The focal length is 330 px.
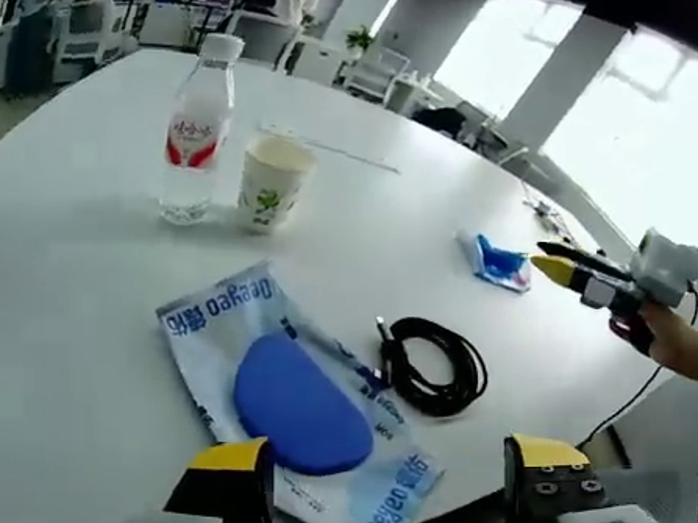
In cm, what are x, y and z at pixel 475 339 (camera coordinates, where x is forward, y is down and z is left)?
(35.2, 8.8, -14.5)

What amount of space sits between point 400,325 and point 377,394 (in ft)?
0.29

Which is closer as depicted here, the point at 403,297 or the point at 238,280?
the point at 238,280

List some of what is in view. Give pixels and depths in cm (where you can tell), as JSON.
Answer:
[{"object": "blue-and-white plastic pouch", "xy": [380, 508], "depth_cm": 16.0}, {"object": "paper cup", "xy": [272, 181], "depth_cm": 28.7}, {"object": "black coiled cable", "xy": [433, 366]}]

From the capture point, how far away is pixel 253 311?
9.46 inches

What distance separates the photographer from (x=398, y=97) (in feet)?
10.31

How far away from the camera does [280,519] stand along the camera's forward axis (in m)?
0.14

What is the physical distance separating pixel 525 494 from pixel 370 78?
3491 mm

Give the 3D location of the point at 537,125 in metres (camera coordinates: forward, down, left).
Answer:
(2.462, -1.291, -1.651)

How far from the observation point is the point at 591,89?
78.26 inches

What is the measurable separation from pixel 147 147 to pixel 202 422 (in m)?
0.36

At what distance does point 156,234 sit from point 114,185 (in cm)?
10.4

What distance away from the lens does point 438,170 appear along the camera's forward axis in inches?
31.20

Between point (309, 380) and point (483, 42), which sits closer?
point (309, 380)

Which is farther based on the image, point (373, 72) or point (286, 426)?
point (373, 72)

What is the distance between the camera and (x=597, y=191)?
1.97 metres

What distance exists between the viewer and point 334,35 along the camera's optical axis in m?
4.28

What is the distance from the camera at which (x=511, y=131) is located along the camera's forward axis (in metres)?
2.74
